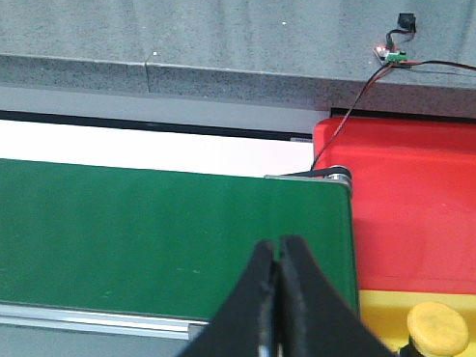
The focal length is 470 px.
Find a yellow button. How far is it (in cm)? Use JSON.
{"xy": [438, 330], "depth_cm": 29.9}
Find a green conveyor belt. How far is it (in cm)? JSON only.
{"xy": [66, 234], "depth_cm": 36.2}
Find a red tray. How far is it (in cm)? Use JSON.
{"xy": [466, 207], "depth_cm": 50.7}
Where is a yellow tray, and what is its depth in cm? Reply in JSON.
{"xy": [385, 309], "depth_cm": 36.9}
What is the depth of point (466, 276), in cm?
42.9
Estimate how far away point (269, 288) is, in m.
0.09
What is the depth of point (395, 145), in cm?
58.5
